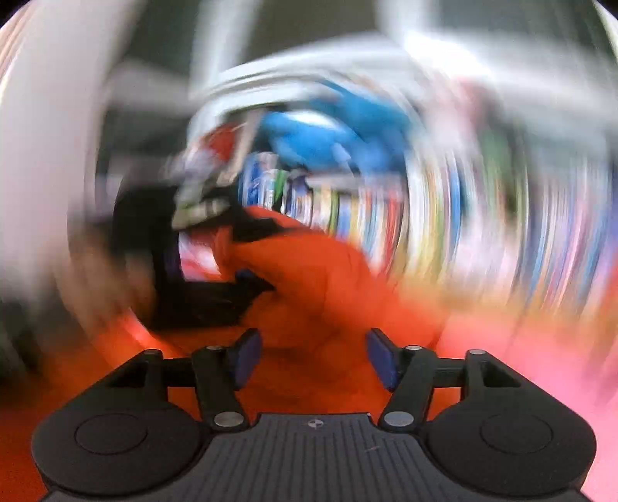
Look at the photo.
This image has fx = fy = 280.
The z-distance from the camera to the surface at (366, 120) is 0.506 m.
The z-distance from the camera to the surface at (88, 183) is 0.572 m.
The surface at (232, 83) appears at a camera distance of 0.810 m.
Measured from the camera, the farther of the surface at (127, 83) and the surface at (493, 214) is the surface at (127, 83).
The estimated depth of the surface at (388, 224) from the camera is 0.522 m.
